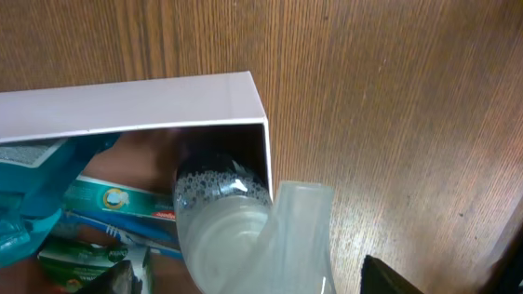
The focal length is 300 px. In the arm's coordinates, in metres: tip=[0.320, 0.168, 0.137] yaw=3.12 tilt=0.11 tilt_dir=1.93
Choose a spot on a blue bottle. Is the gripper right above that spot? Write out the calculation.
Blue bottle: at (6, 180)
Going straight down, the gripper lands at: (235, 277)
Offset right in the image: about -0.093 m
Offset up in the image: about 0.010 m
Image right, in the arm's axes = (cos(yaw), sin(yaw)) = (cos(3.12), sin(3.12)) = (-1.000, 0.022)
Image up, in the arm's axes = (-sin(yaw), cos(yaw)) = (-0.022, -1.000)
Move = offset right * image right + offset up * image up = -0.093 * (-1.000, 0.022) + 0.010 * (-0.022, -1.000) = (0.093, -0.012) m
Goal = tip + move = (0.320, 0.168) + (0.093, -0.012) = (0.413, 0.156) m
Length of the move = sqrt(0.093^2 + (-0.012)^2) = 0.094 m
Lined up (within 0.02 m)? 0.094 >= 0.02, so no
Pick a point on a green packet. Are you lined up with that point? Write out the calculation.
Green packet: at (74, 260)
Going straight down, the gripper lands at: (235, 277)
Offset right in the image: about -0.129 m
Offset up in the image: about -0.114 m, after correcting for the viewing angle (in raw pixels, the point is above the landing spot)
Image right, in the arm's axes = (cos(yaw), sin(yaw)) = (cos(3.12), sin(3.12)) = (-1.000, 0.022)
Image up, in the arm's axes = (-sin(yaw), cos(yaw)) = (-0.022, -1.000)
Move = offset right * image right + offset up * image up = -0.129 * (-1.000, 0.022) + (-0.114) * (-0.022, -1.000) = (0.132, 0.111) m
Goal = tip + move = (0.320, 0.168) + (0.132, 0.111) = (0.452, 0.279) m
Length of the move = sqrt(0.132^2 + 0.111^2) = 0.172 m
Lined up (within 0.02 m)? 0.172 >= 0.02, so no
